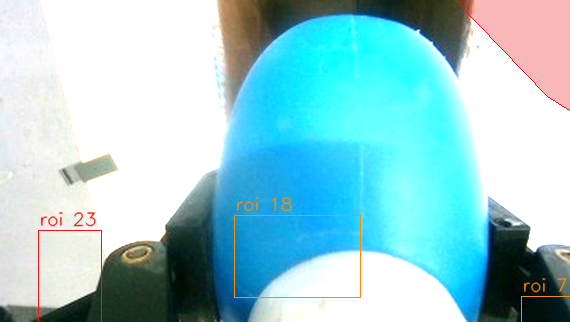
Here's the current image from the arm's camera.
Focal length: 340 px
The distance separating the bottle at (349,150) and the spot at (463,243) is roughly 3.1 cm.
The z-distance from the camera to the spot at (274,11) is 25.6 cm.
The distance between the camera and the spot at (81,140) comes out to 36.1 cm.
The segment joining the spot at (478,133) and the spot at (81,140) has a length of 39.7 cm.
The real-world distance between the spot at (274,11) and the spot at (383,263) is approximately 23.8 cm.
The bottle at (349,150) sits 6.8 cm from the camera.
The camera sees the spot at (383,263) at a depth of 6.0 cm.
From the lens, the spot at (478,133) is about 30.6 cm away.
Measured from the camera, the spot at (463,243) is 6.9 cm away.
